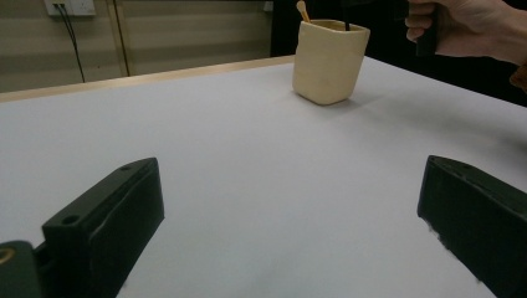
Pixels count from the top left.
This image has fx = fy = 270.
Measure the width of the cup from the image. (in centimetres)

9.8 cm

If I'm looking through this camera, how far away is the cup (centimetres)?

36.3 cm

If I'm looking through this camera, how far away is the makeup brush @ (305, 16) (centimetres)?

39.0 cm

